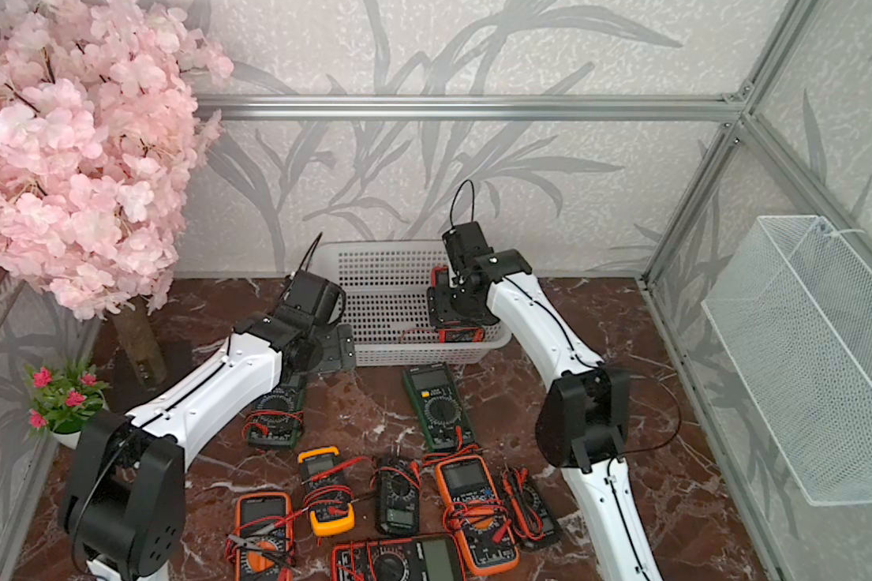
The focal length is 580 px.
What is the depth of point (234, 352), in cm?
61.7
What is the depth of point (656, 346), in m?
1.134
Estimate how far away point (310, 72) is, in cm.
93.9
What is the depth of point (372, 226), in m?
1.184
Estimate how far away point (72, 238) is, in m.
0.626
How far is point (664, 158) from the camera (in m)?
1.066
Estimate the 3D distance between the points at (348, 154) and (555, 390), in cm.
59.7
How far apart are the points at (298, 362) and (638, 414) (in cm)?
68.6
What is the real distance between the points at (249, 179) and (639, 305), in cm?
82.3
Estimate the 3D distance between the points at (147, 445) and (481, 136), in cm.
80.1
